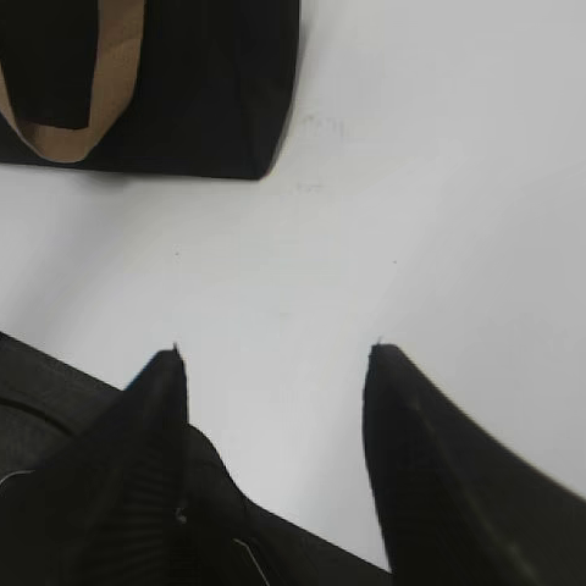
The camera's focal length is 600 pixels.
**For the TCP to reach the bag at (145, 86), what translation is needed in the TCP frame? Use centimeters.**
7.5 left, 2.4 up, 28.5 forward

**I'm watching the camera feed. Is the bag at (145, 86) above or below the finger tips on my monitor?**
above

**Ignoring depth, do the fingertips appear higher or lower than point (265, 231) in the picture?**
lower

